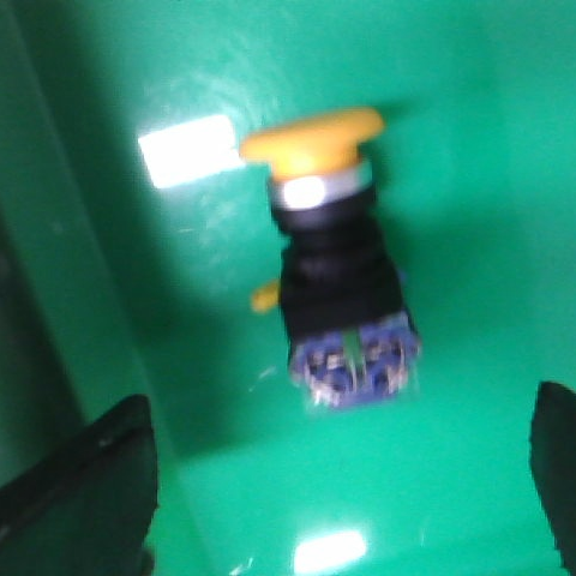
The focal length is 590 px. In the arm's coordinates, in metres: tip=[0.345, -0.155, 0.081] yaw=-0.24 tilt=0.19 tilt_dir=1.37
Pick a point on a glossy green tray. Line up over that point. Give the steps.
Glossy green tray: at (550, 155)
Spot straight below the gripper: (350, 363)
Gap right in the image ≈ 0.063 m
Gap up in the image ≈ 0.055 m
Image right, in the arm's axes = (cos(yaw), sin(yaw)) = (cos(-0.24), sin(-0.24)) = (0.971, -0.238)
Image up, in the arm's axes = (-sin(yaw), cos(yaw)) = (0.238, 0.971)
Move = gap right × image right + gap up × image up = 0.063 × (0.971, -0.238) + 0.055 × (0.238, 0.971) = (0.074, 0.038) m
Target = tip + move = (0.345, -0.155) + (0.074, 0.038) = (0.419, -0.117) m
Length of the move = √(0.074² + 0.038²) = 0.083 m
Lined up before moving (within 0.02 m)? 0.083 ≥ 0.02, so no
